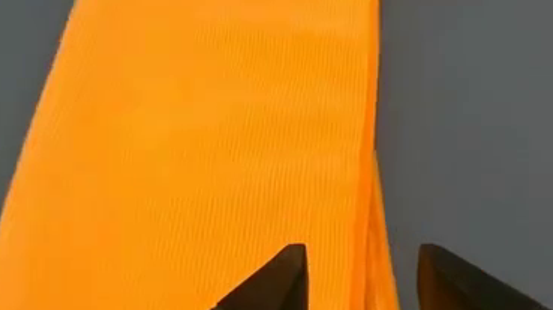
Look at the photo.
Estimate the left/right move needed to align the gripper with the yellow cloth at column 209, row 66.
Best guess: 6.1 cm to the left.
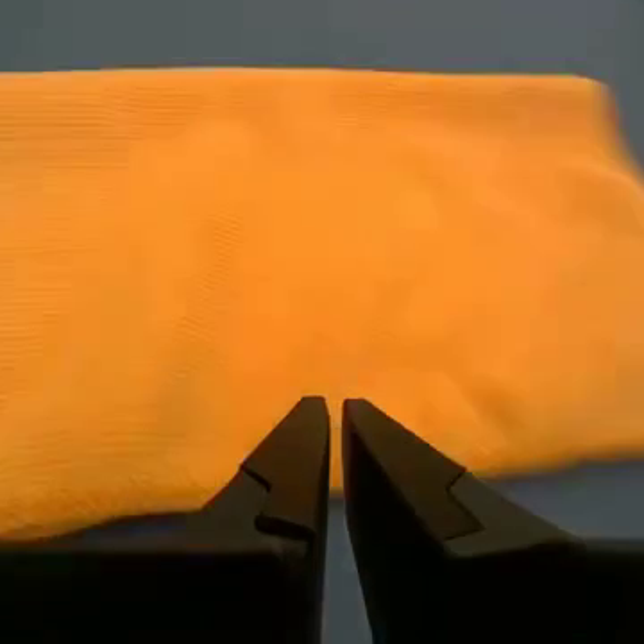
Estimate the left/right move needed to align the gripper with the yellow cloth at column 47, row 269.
Best guess: 7.7 cm to the left.
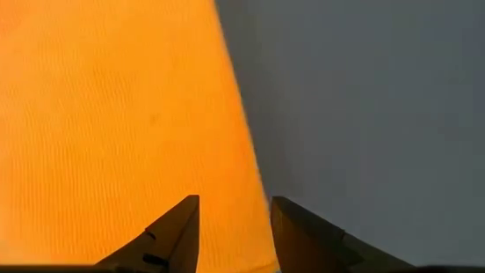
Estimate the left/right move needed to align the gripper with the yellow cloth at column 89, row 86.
Best guess: 7.2 cm to the left.
